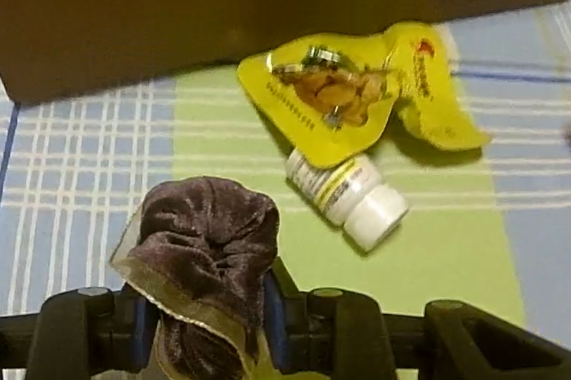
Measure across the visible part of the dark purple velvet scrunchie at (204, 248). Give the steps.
True size ≈ 5.4 cm
Edges: (172, 379), (209, 176)
Size in the image = √((209 - 172)² + (379 - 176)²) = 206 px
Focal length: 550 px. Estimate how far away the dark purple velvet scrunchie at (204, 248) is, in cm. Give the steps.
Depth = focal length · true size / size in the image = 550 · 5.4 / 206 = 14.4 cm
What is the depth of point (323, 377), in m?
0.18
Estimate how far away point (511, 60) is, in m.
0.27
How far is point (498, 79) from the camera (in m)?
0.26
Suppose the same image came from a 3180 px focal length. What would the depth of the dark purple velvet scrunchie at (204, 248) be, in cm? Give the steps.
Depth = focal length · true size / size in the image = 3180 · 5.4 / 206 = 83.4 cm
